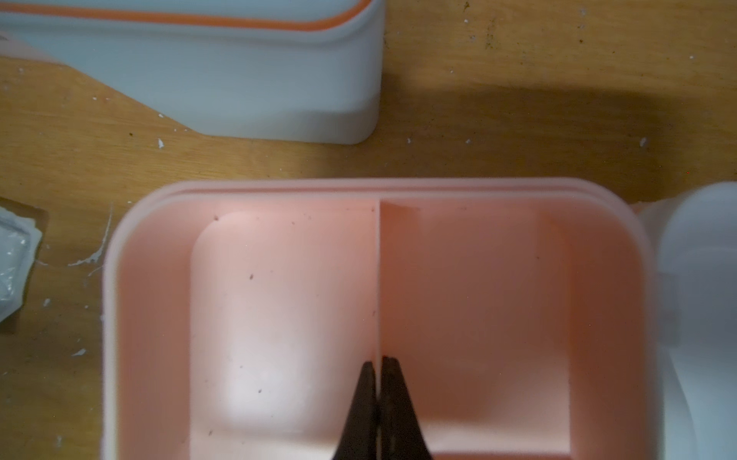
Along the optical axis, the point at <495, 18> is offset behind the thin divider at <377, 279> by 11.0 cm.
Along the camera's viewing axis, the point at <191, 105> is 14.5 cm out.
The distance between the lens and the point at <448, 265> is 10.7 cm.
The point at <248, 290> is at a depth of 10.8 cm.
